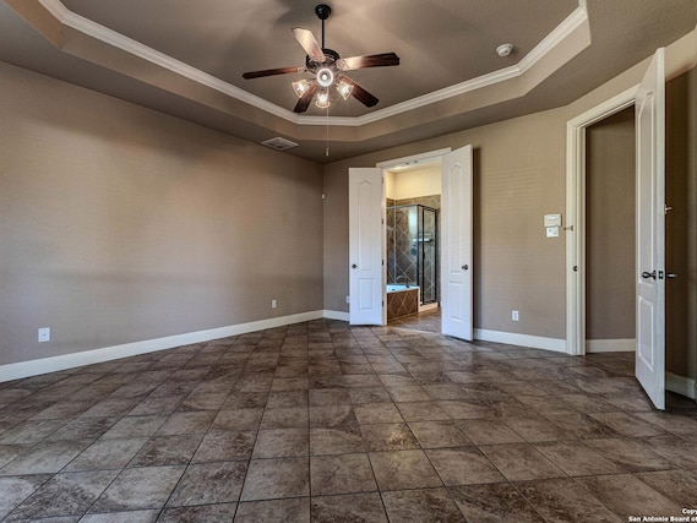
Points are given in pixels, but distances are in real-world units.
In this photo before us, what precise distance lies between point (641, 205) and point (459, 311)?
2170 mm

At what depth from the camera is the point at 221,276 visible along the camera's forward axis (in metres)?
4.38

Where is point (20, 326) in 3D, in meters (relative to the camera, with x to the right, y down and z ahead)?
(-2.81, 0.56, 2.87)

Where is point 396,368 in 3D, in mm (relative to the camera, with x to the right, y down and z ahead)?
(440, 996, 3208)

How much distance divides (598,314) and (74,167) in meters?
5.51

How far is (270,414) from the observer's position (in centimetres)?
225

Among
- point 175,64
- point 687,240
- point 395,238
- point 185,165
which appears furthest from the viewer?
point 395,238

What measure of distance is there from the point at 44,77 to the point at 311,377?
355 cm

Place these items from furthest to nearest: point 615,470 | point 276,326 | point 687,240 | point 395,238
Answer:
point 395,238 > point 276,326 > point 687,240 > point 615,470

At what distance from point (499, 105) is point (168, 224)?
3865mm

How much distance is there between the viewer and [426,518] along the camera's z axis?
53.2 inches

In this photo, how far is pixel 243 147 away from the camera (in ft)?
15.2

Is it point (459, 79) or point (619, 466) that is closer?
point (619, 466)

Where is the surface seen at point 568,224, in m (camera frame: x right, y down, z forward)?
(2.31, -0.39, 3.65)

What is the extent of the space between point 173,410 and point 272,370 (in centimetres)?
97

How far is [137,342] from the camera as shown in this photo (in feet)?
11.8

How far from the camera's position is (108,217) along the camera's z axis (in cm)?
338

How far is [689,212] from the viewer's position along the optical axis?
2478mm

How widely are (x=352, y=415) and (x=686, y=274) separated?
260 cm

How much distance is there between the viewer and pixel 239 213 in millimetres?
4594

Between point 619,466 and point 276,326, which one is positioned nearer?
point 619,466

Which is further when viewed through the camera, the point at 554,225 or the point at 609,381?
the point at 554,225

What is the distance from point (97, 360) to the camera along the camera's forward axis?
10.8 feet
